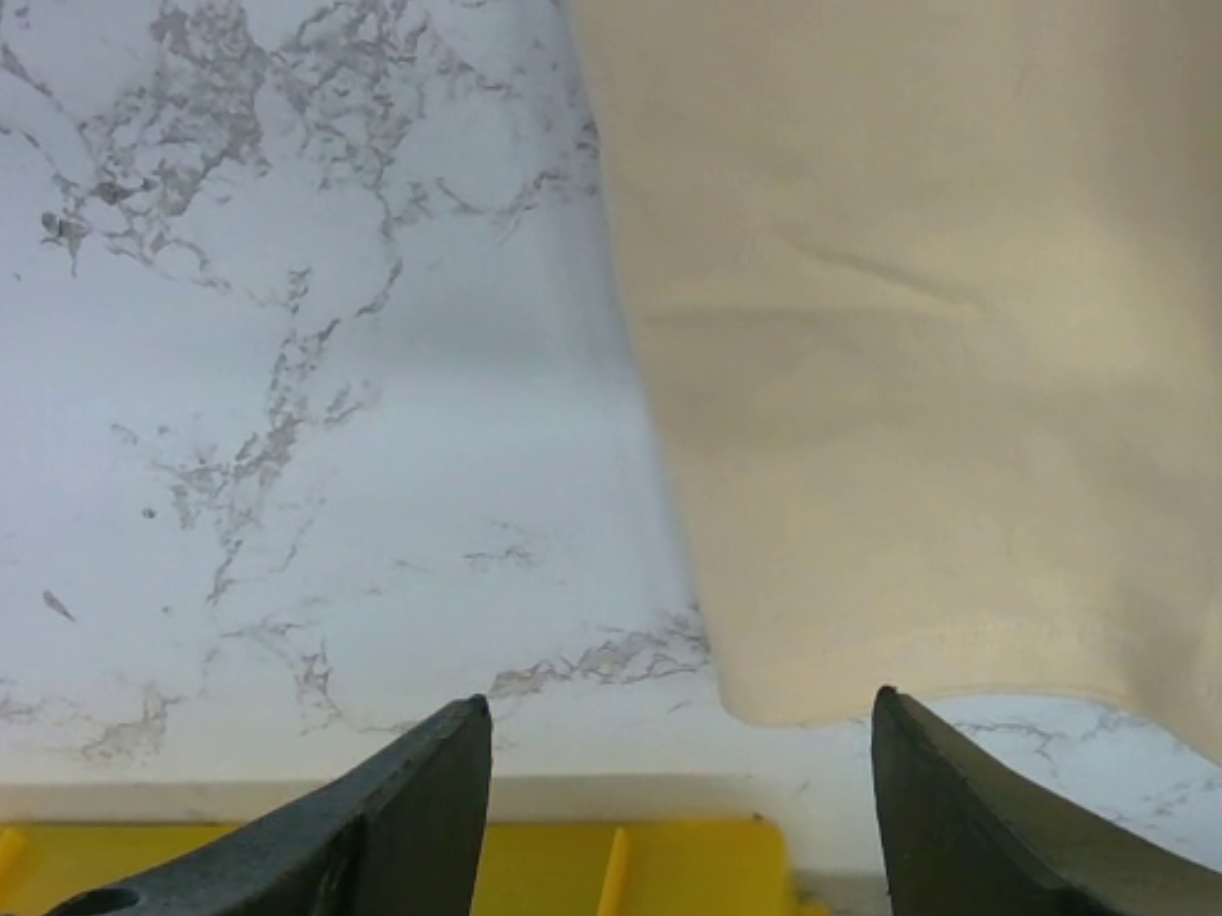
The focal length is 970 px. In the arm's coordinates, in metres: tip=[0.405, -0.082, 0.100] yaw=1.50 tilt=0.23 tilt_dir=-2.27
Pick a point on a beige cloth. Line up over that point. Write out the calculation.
Beige cloth: pixel (1050, 312)
Going straight down, the gripper lands at: (751, 423)
Error right in the image ≈ 0.056 m
Error up in the image ≈ 0.029 m
Image right, in the arm's axes = (cos(yaw), sin(yaw)) = (cos(1.50), sin(1.50)) = (0.071, 0.997)
Image up, in the arm's axes = (-sin(yaw), cos(yaw)) = (-0.997, 0.071)
Move = error right · image right + error up · image up = 0.056 · (0.071, 0.997) + 0.029 · (-0.997, 0.071) = (-0.025, 0.058) m
Target = tip + move = (0.405, -0.082) + (-0.025, 0.058) = (0.380, -0.024) m
Length of the move = √((-0.025)² + 0.058²) = 0.063 m
Already lined up (within 0.02 m)? 0.063 ≥ 0.02, so no
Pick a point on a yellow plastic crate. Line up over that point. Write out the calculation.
Yellow plastic crate: pixel (682, 909)
Going straight down, the gripper lands at: (751, 423)
Error right in the image ≈ -0.009 m
Error up in the image ≈ -0.149 m
Image right, in the arm's axes = (cos(yaw), sin(yaw)) = (cos(1.50), sin(1.50)) = (0.071, 0.997)
Image up, in the arm's axes = (-sin(yaw), cos(yaw)) = (-0.997, 0.071)
Move = error right · image right + error up · image up = -0.009 · (0.071, 0.997) + (-0.149) · (-0.997, 0.071) = (0.148, -0.020) m
Target = tip + move = (0.405, -0.082) + (0.148, -0.020) = (0.553, -0.102) m
Length of the move = √(0.148² + (-0.020)²) = 0.149 m
Already lined up (within 0.02 m)? 0.149 ≥ 0.02, so no
